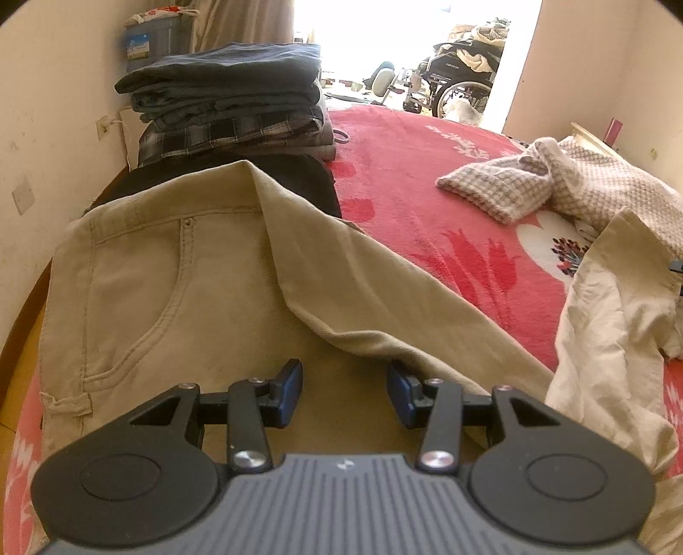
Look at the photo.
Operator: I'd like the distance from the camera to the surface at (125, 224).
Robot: Estimated at 16.0cm.
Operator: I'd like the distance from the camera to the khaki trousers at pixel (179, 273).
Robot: Estimated at 15.4cm.
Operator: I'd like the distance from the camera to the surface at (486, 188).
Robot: Estimated at 37.3cm.
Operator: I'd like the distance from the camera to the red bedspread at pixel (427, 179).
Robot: Estimated at 39.0cm.
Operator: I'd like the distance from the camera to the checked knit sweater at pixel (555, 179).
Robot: Estimated at 39.0cm.
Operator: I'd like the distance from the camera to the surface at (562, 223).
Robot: Estimated at 40.2cm.
